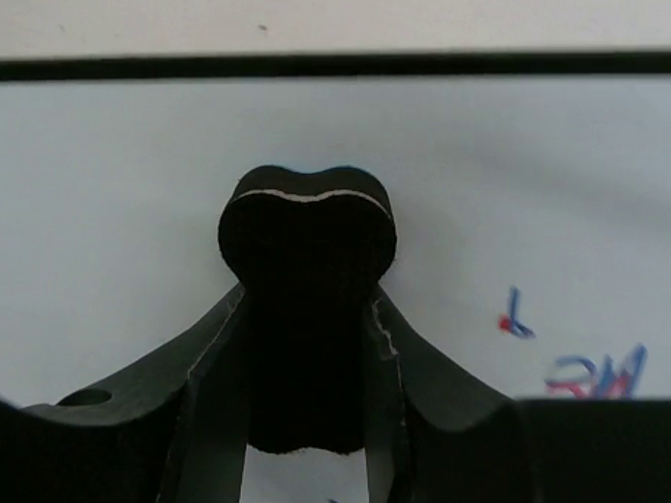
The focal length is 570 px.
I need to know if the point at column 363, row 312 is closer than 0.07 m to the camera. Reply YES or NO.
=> NO
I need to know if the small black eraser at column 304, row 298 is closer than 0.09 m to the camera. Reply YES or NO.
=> NO
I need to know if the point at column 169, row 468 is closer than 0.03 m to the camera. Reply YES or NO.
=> NO
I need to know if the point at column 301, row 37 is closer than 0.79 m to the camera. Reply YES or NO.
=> YES
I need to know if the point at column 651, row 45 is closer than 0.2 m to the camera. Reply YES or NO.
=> NO
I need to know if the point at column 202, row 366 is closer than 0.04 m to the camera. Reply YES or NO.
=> NO
